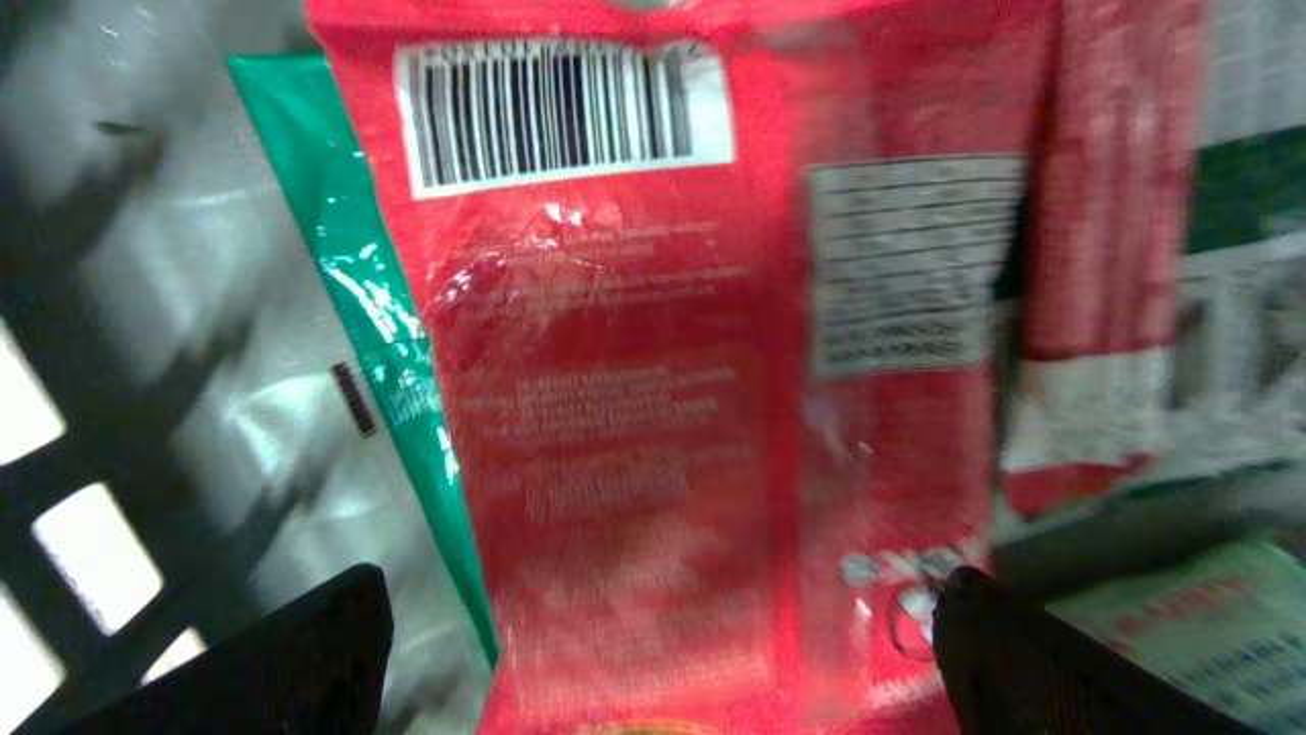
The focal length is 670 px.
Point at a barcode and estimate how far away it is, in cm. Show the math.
Pixel: (523, 111)
Endpoints: (402, 124), (724, 86)
Size in the image = √((724 - 402)² + (124 - 86)²) = 324 px
Actual size ≈ 4.2 cm
Distance from the camera = focal length · actual size / size in the image = 670 · 4.2 / 324 = 8.7 cm
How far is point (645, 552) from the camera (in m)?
0.10
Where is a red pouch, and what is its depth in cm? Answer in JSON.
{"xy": [1086, 435], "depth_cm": 13.2}
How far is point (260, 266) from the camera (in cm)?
12.6
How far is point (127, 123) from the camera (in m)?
0.12
